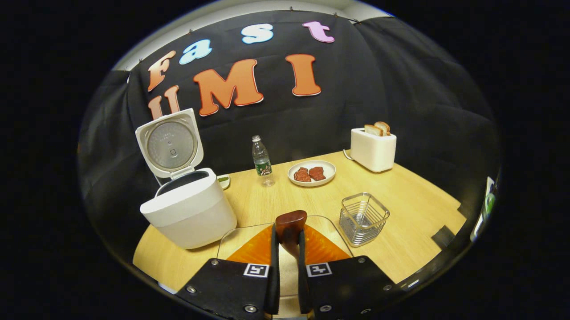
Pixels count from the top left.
How far is the spot at (357, 99) from where the picture was taken in m? Tell me briefly.
=> It's about 0.703 m away.
Tell me if the spot at (270, 155) is nearer to the camera than 1.9 m. (Y/N)
=> Y
Tell me: the spot at (291, 230) or the spot at (230, 106), which is nearer the camera? Tell me briefly.
=> That would be the spot at (291, 230).
